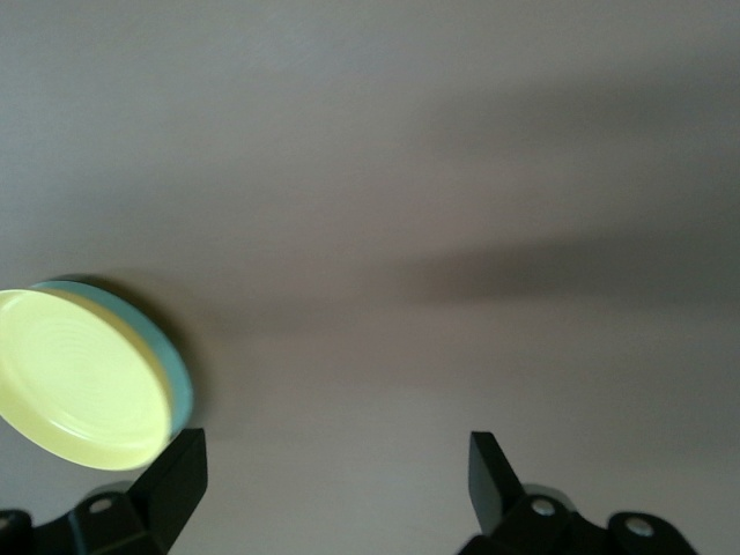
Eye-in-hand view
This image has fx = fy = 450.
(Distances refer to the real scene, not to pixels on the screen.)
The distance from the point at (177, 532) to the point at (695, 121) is 29.4 cm.
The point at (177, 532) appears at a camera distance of 12.7 cm.
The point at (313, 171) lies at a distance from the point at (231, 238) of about 8.1 cm.
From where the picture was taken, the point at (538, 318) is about 30.1 cm away.
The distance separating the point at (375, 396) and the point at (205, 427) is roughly 17.1 cm.
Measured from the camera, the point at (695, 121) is 23.3 cm away.
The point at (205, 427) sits 41.1 cm from the camera.
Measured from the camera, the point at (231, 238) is 31.8 cm away.
